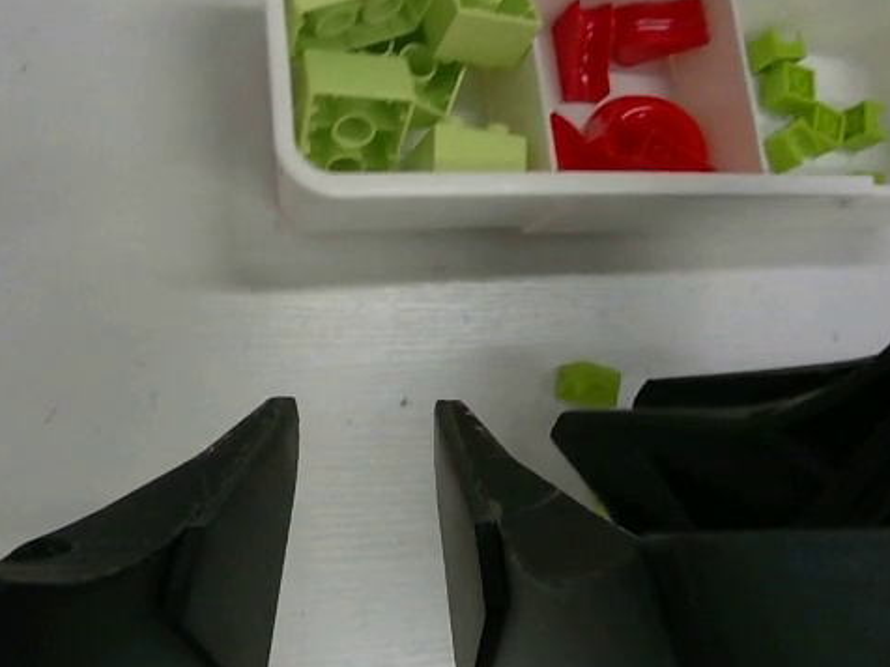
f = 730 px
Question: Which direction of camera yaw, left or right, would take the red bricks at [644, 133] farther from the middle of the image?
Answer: Left

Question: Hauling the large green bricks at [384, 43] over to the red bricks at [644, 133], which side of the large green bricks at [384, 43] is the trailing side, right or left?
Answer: Left

